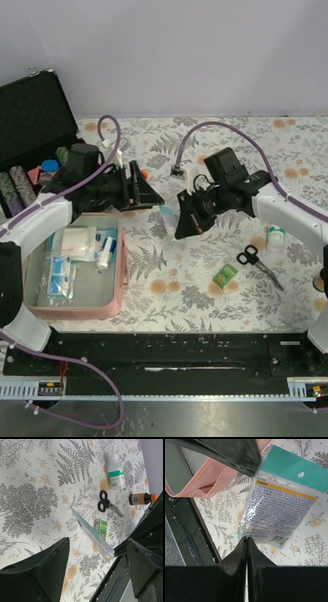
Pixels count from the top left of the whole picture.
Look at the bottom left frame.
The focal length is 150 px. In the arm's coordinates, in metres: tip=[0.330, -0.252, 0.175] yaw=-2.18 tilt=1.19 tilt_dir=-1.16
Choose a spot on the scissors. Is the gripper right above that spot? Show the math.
Scissors: pixel (107, 503)
Going straight down, the gripper lands at: (21, 535)
Gap right in the picture ≈ 0.249 m
Gap up in the picture ≈ 0.086 m
Picture right, in the arm's axes = (cos(yaw), sin(yaw)) = (cos(-2.18), sin(-2.18)) = (-0.572, -0.820)
Picture up, in the arm's axes = (-sin(yaw), cos(yaw)) = (0.820, -0.572)
Move = gap right × picture right + gap up × picture up = 0.249 × (-0.572, -0.820) + 0.086 × (0.820, -0.572) = (-0.072, -0.253) m
Goal = tip + move = (0.330, -0.252) + (-0.072, -0.253) = (0.258, -0.505) m
Distance to move = √((-0.072)² + (-0.253)²) = 0.263 m
Lined up (within 0.02 m)? 0.263 ≥ 0.02, so no
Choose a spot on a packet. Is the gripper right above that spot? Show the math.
Packet: pixel (90, 532)
Going straight down, the gripper lands at: (21, 535)
Gap right in the picture ≈ 0.021 m
Gap up in the picture ≈ 0.008 m
Picture right, in the arm's axes = (cos(yaw), sin(yaw)) = (cos(-2.18), sin(-2.18)) = (-0.572, -0.820)
Picture up, in the arm's axes = (-sin(yaw), cos(yaw)) = (0.820, -0.572)
Move = gap right × picture right + gap up × picture up = 0.021 × (-0.572, -0.820) + 0.008 × (0.820, -0.572) = (-0.005, -0.022) m
Goal = tip + move = (0.330, -0.252) + (-0.005, -0.022) = (0.325, -0.274) m
Distance to move = √((-0.005)² + (-0.022)²) = 0.023 m
Lined up (within 0.02 m)? 0.023 ≥ 0.02, so no
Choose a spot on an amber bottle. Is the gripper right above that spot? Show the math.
Amber bottle: pixel (139, 499)
Going straight down, the gripper lands at: (21, 535)
Gap right in the picture ≈ 0.406 m
Gap up in the picture ≈ 0.121 m
Picture right, in the arm's axes = (cos(yaw), sin(yaw)) = (cos(-2.18), sin(-2.18)) = (-0.572, -0.820)
Picture up, in the arm's axes = (-sin(yaw), cos(yaw)) = (0.820, -0.572)
Move = gap right × picture right + gap up × picture up = 0.406 × (-0.572, -0.820) + 0.121 × (0.820, -0.572) = (-0.133, -0.402) m
Goal = tip + move = (0.330, -0.252) + (-0.133, -0.402) = (0.197, -0.654) m
Distance to move = √((-0.133)² + (-0.402)²) = 0.423 m
Lined up (within 0.02 m)? 0.423 ≥ 0.02, so no
